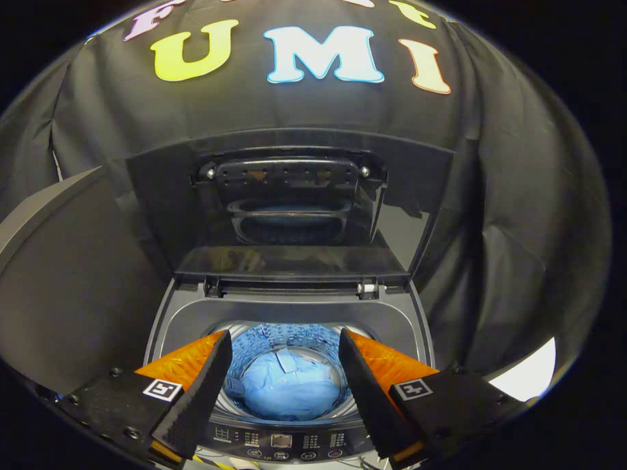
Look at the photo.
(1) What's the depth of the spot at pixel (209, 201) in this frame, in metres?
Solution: 0.234 m
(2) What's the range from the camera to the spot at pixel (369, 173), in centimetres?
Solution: 22.7 cm
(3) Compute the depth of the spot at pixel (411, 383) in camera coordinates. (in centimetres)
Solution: 6.6 cm
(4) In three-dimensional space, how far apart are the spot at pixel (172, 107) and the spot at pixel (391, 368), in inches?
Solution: 33.9 in
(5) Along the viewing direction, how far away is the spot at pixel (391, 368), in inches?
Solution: 3.4 in
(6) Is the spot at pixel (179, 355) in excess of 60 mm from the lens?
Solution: yes
